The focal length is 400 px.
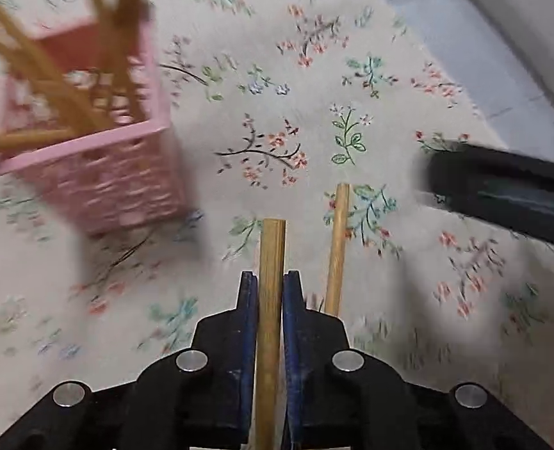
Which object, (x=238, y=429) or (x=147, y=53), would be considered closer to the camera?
(x=238, y=429)

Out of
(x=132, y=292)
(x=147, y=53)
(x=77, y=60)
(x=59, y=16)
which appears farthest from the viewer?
(x=59, y=16)

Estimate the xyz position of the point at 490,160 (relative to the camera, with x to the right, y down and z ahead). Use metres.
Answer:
(0.067, -0.019, 0.110)

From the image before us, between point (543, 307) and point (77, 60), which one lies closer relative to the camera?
point (77, 60)

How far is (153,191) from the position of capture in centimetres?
18.7

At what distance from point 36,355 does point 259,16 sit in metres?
0.281

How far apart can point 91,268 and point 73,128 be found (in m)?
0.089

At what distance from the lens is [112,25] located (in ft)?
0.488

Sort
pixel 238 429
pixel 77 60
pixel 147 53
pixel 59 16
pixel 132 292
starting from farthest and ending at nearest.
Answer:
1. pixel 59 16
2. pixel 132 292
3. pixel 77 60
4. pixel 147 53
5. pixel 238 429

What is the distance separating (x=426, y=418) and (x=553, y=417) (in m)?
0.231

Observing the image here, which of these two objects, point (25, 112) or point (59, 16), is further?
point (59, 16)

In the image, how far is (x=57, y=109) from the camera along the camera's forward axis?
15.8 cm

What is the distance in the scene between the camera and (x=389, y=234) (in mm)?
234

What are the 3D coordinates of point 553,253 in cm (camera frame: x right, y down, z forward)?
(19.6, 2.5, 23.1)

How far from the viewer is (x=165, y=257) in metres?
0.222

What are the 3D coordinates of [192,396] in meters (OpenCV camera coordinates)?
(-0.017, 0.035, 0.073)

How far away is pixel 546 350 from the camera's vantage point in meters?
0.214

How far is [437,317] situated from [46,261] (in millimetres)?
241

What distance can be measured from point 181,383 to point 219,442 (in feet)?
0.046

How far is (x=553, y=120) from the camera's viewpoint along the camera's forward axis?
1.986ft

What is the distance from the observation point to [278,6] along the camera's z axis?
27.1 cm

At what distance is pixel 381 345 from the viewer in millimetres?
214

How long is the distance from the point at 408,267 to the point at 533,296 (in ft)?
0.319
